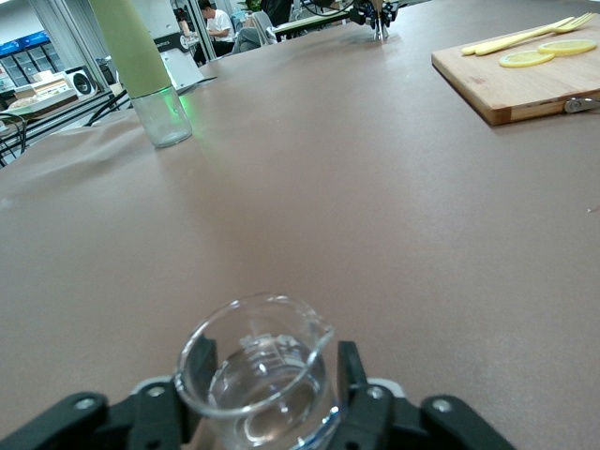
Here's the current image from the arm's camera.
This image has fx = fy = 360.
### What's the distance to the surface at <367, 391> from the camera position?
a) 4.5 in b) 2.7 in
a) 4.5 in

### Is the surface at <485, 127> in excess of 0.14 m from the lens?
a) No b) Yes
b) Yes

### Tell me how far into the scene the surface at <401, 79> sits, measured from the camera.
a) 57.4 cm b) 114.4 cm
a) 57.4 cm

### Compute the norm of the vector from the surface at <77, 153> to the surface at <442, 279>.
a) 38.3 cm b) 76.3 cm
b) 76.3 cm

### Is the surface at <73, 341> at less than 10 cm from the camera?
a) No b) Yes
a) No

